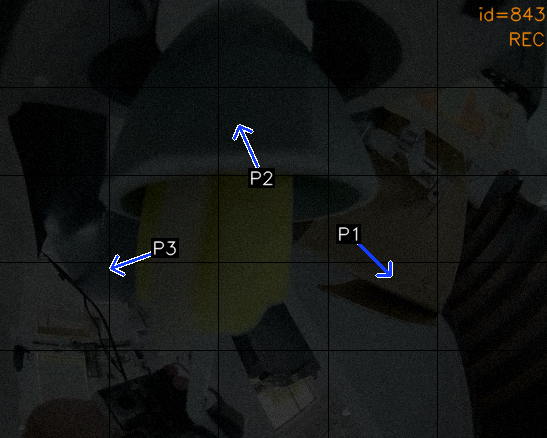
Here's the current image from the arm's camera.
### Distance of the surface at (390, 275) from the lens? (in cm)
26.8 centimetres

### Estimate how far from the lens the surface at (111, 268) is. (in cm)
18.9 centimetres

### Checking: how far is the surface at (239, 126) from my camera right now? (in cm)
3.4 centimetres

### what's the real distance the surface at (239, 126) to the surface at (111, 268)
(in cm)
31.3 centimetres

